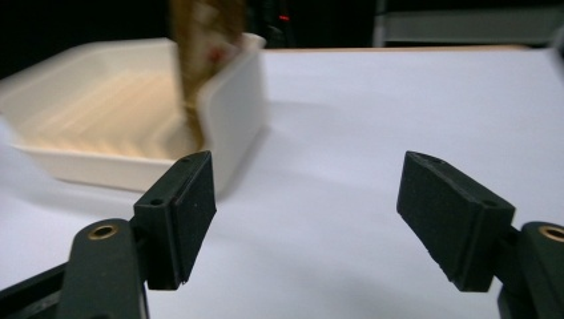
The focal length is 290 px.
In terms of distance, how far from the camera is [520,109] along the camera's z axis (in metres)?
0.27

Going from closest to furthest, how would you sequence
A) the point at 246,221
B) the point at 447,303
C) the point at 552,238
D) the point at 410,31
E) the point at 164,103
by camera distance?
the point at 552,238
the point at 447,303
the point at 246,221
the point at 164,103
the point at 410,31

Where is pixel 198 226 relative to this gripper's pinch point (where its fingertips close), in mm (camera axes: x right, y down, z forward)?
(-34, 12, -24)

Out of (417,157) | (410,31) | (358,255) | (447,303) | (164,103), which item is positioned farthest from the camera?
(410,31)

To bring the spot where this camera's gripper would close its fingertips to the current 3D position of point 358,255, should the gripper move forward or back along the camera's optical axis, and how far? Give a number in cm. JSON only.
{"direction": "forward", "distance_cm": 7.2}

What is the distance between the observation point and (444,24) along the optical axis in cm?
136.8

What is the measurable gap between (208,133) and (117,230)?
0.441 feet

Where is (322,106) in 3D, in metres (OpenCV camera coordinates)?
(0.048, -0.061, 0.331)

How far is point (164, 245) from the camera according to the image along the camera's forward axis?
71 millimetres

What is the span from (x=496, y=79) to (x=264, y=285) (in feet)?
1.10

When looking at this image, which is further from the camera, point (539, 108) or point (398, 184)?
point (539, 108)

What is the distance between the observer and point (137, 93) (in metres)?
0.29

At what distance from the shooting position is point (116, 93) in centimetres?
29.9

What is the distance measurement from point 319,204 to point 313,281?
61 millimetres

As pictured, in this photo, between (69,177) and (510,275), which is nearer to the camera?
(510,275)

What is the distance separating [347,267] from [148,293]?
0.426 feet

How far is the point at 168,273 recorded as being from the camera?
7.3cm

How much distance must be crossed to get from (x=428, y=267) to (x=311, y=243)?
72 millimetres

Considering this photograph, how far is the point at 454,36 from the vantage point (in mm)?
1374

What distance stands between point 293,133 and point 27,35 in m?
1.30

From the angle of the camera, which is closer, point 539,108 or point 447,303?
point 447,303

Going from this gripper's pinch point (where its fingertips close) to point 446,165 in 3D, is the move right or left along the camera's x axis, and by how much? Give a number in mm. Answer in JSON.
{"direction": "right", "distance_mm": 42}

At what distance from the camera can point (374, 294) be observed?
165 mm

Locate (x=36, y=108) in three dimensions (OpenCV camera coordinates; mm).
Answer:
(-245, -52, 287)

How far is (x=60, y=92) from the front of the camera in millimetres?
306

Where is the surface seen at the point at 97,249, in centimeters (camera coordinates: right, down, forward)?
(-4.0, 1.9, 6.3)

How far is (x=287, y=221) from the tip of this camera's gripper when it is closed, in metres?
0.11
